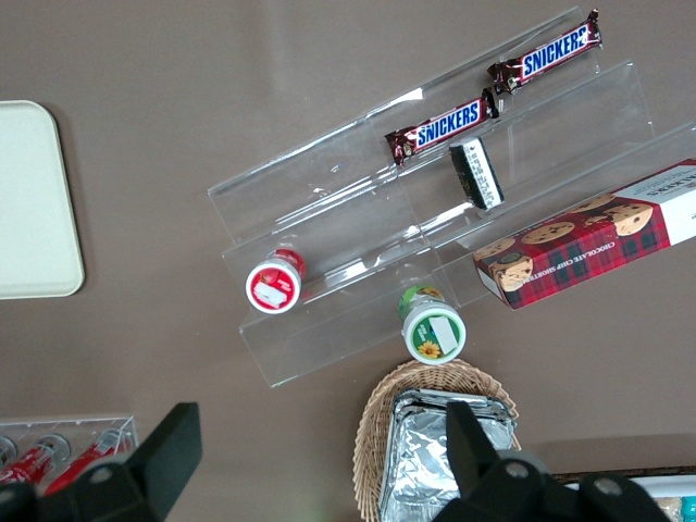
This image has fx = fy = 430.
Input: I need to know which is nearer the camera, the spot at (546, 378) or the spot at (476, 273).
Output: The spot at (476, 273)
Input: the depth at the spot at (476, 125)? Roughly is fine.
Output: 47 cm
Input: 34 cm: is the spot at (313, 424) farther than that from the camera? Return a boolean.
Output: True
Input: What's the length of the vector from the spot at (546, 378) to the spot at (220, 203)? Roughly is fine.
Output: 52 cm
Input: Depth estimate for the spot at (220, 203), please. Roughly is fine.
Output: 57 cm
